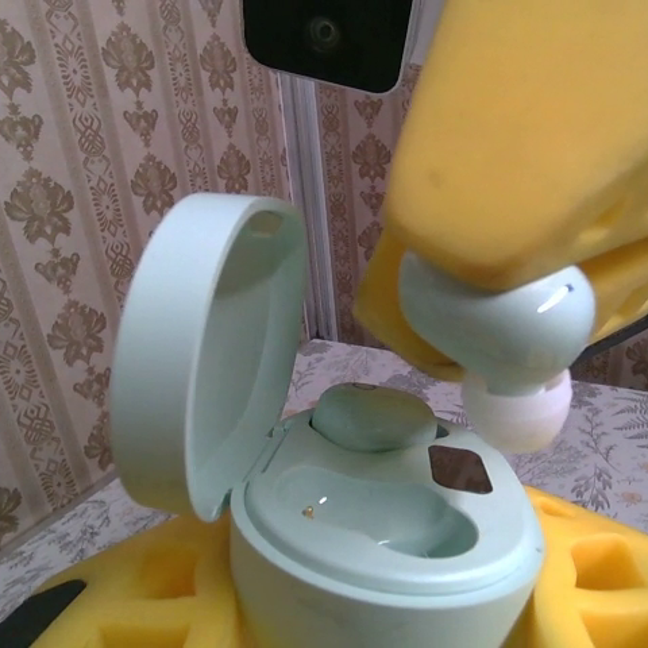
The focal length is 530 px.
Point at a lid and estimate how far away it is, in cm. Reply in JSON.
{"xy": [172, 340], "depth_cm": 4.8}
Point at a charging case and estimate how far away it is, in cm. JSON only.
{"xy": [351, 516], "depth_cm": 6.7}
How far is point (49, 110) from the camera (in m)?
0.51
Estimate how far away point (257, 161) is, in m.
0.78
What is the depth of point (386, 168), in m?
0.81
